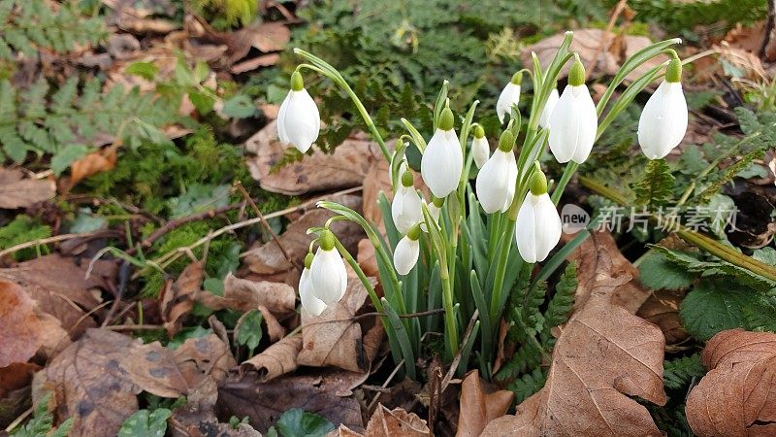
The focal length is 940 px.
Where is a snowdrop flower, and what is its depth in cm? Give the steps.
Position in the image: (573, 119)
Opposite edges: (567, 161), (578, 58)
Apparent size = sqrt((578 - 567)**2 + (161 - 58)**2) = 104 px
True size ~ 3.6 cm
Distance = focal length * true size / apparent size = 940 * 3.6 / 104 = 32.5 cm
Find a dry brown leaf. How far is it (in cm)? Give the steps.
Position in the image: (293, 395)
Opposite edges: (219, 397), (357, 401)
Apparent size = sqrt((357 - 219)**2 + (401 - 397)**2) = 138 px
True size ~ 6.1 cm
Distance = focal length * true size / apparent size = 940 * 6.1 / 138 = 41.6 cm
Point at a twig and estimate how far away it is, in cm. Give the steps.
Position in the image: (266, 224)
Opposite edges: (236, 181), (299, 271)
Apparent size = sqrt((299 - 236)**2 + (271 - 181)**2) = 110 px
True size ~ 5.1 cm
Distance = focal length * true size / apparent size = 940 * 5.1 / 110 = 43.6 cm
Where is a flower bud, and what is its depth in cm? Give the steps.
Position in the image: (442, 158)
Opposite edges: (439, 196), (447, 108)
Apparent size = sqrt((447 - 439)**2 + (196 - 108)**2) = 88 px
True size ~ 3.2 cm
Distance = focal length * true size / apparent size = 940 * 3.2 / 88 = 34.2 cm
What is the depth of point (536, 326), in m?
0.385
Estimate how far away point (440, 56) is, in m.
0.600
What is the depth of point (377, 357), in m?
0.430
